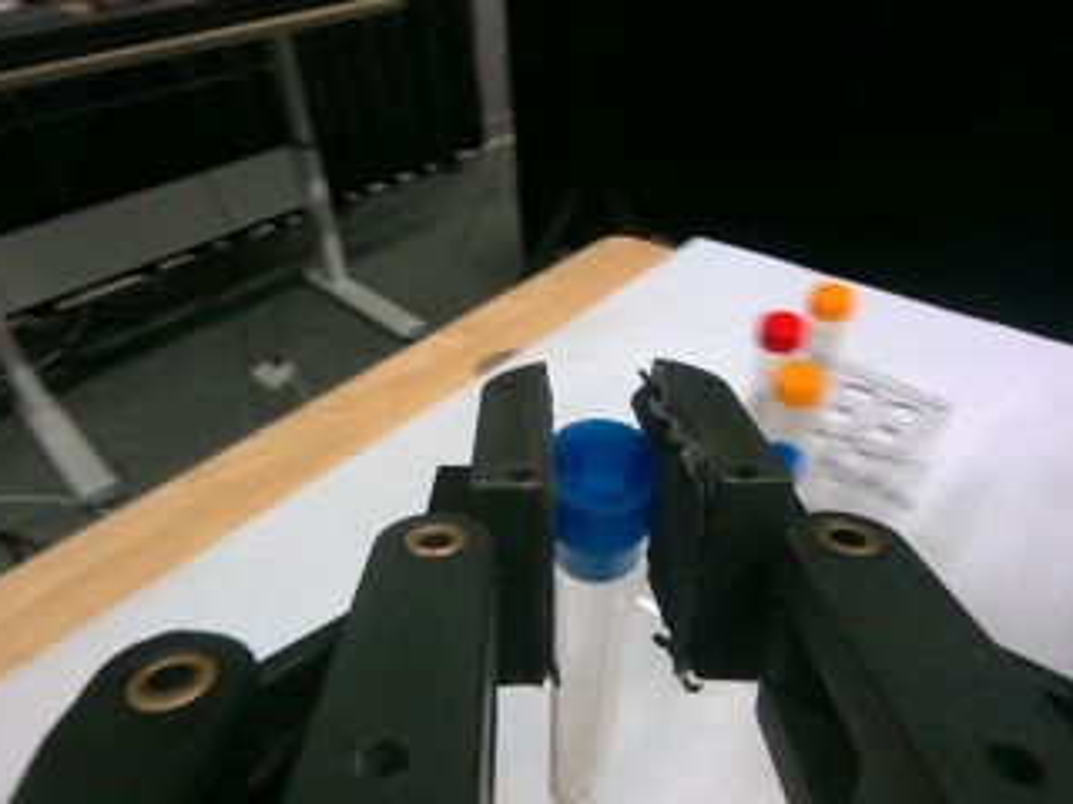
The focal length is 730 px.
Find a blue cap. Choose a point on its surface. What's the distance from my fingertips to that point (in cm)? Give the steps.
Where the fingertips would meet: at (591, 451), depth ≈ 11.4 cm
Blue cap: at (601, 447), depth ≈ 9.0 cm
Ahead = object depth - fingertip depth = 9.0 - 11.4 = -2.4 cm
Right of the fingertips ≈ -0.1 cm
Down from the fingertips ≈ -0.2 cm
Distance = √(ahead² + right² + down²) = √((-2.4)² + (-0.1)² + (-0.2)²) = 2.4 cm
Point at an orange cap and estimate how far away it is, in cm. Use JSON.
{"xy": [799, 376], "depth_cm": 30.6}
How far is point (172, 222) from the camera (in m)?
1.634
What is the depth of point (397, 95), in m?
2.368
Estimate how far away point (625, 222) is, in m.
1.575
